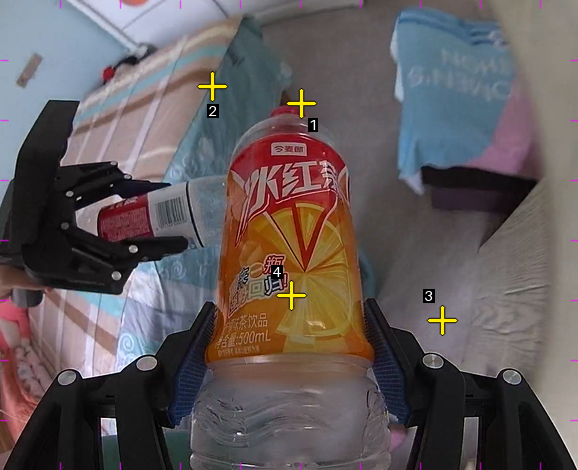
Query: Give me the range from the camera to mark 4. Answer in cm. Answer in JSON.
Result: {"value_cm": 9.3}
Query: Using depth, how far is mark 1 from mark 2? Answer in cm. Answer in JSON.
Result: {"value_cm": 49.9}
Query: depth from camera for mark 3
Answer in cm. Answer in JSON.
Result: {"value_cm": 72.1}
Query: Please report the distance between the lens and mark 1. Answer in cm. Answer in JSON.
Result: {"value_cm": 114.3}
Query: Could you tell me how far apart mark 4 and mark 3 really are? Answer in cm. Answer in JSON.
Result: {"value_cm": 79.9}
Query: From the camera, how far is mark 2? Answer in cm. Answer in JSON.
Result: {"value_cm": 74.8}
